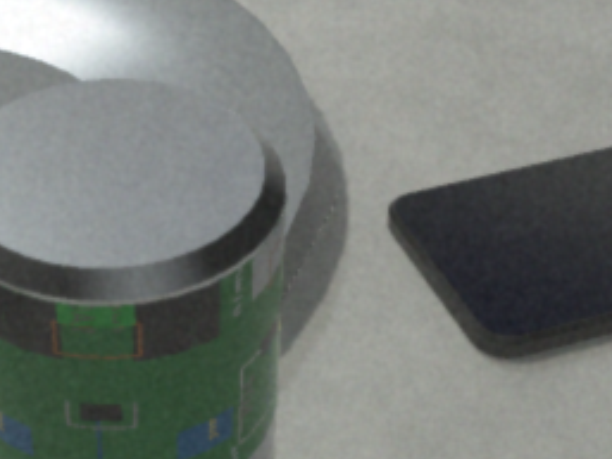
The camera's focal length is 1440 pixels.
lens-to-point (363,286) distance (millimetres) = 428
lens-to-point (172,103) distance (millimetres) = 282
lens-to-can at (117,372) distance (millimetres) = 254
